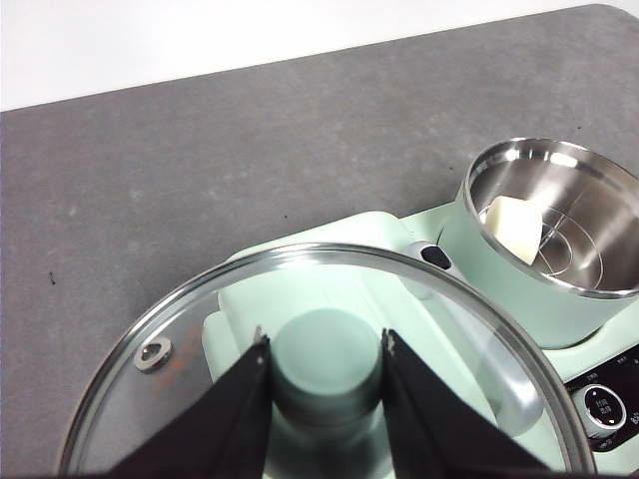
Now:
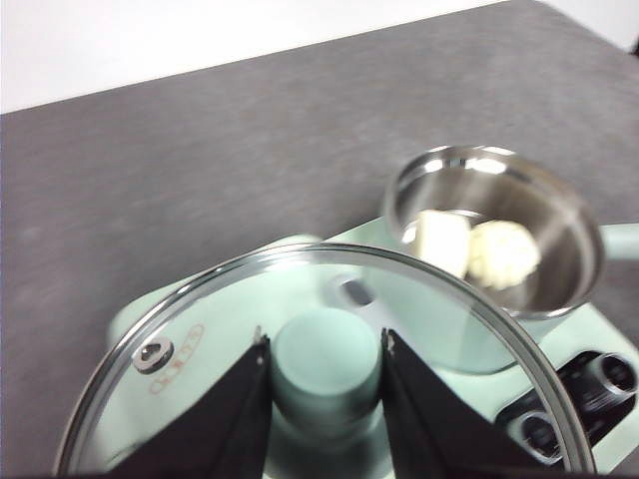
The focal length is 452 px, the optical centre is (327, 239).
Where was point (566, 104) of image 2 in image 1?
[637, 110]
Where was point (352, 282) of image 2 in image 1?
[430, 249]
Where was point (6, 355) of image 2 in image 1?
[117, 297]
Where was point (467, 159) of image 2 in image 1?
[541, 152]
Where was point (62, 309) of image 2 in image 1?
[164, 263]
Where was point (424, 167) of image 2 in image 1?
[501, 155]
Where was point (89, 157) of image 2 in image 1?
[185, 134]
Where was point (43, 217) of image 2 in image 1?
[147, 183]
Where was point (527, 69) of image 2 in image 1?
[599, 74]
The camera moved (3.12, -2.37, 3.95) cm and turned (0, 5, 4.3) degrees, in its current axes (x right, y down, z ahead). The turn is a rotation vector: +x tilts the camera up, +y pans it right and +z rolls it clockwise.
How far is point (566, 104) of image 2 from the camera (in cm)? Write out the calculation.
In image 1: (637, 110)
Lens distortion: small
Without the rotation = (637, 110) rotated by (0, -5, -4.3) degrees = (572, 96)
Disparity in y = 96 − 104 = -8 px, too small to triangulate
Depth by eye ≈ 69.0 cm
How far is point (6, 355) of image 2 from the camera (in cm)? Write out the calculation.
In image 1: (117, 297)
Lens distortion: small
Without the rotation = (117, 297) rotated by (0, -5, -4.3) degrees = (72, 317)
Disparity in x = 72 − 6 = 66 px
Pixels from centre = 72 − 327 = -255 px
Depth = (focal length × move right − pixels from centre × move ahead) / disparity = (452 × 3.12 − (-255) × 3.95) / 66 = (1410.24 − (-1007.25)) / 66 = 2417.49 / 66 = 36.6 cm
